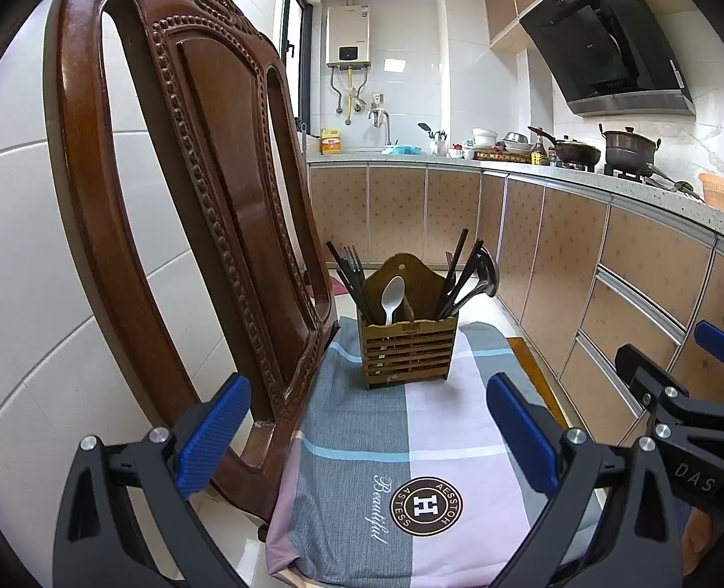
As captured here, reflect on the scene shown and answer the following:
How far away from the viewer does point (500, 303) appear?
1519 mm

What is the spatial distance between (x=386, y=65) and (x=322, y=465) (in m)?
2.48

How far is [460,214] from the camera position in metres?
1.81

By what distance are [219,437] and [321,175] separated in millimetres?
1891

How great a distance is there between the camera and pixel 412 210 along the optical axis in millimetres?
1832

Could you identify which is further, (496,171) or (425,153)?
(425,153)

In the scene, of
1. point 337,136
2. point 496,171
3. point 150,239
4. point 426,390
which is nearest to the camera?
point 426,390

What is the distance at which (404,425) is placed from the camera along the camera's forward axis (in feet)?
1.26

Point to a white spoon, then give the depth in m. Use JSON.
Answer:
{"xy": [394, 297], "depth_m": 0.432}

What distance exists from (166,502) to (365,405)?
404 millimetres

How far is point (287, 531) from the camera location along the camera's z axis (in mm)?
214

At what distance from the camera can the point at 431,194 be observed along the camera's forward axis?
69.80 inches

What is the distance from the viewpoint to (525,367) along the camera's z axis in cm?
46.3

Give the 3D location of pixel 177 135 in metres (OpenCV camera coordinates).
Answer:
(-0.146, -0.124, 0.169)

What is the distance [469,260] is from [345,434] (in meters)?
0.29

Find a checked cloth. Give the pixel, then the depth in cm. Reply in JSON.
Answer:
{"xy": [415, 431], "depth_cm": 37.1}

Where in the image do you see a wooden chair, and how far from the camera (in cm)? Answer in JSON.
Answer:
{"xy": [186, 191], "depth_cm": 19.7}

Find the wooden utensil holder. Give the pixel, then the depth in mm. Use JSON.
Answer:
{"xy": [407, 351], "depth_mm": 423}

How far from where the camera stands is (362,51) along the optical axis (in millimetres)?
1634

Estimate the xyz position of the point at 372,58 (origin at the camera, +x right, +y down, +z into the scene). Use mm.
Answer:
(73, -1854, 1736)

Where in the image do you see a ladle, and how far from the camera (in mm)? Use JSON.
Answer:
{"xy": [486, 280], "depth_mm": 335}

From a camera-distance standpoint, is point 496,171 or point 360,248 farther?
point 360,248
